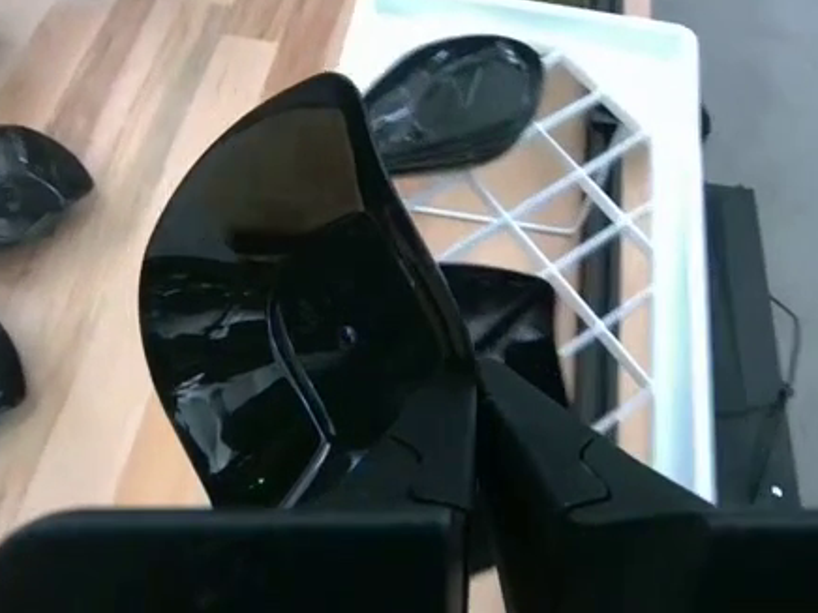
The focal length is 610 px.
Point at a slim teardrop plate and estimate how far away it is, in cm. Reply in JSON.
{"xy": [453, 98], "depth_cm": 22.0}
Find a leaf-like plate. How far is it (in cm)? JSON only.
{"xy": [284, 295], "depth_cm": 13.1}
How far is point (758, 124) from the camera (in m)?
1.55
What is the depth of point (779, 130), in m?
1.55
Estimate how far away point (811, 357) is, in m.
1.27
